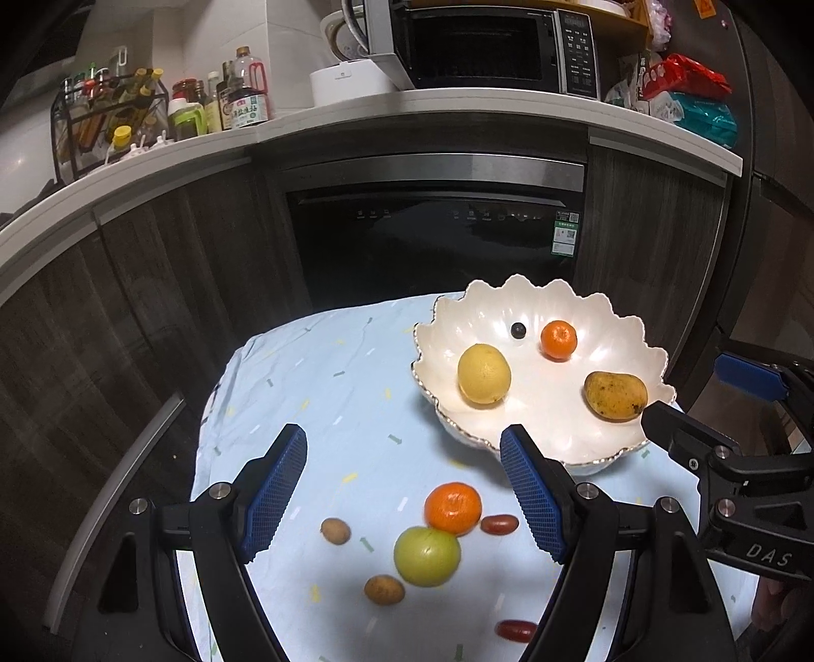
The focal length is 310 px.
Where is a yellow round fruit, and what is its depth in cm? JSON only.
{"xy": [484, 376], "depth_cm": 30.0}
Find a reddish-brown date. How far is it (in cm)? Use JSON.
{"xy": [498, 525], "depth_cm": 21.2}
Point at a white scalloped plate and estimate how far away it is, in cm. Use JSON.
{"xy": [544, 398], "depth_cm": 31.3}
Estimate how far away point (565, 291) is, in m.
0.380
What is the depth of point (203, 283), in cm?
47.5
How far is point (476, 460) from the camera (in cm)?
27.5
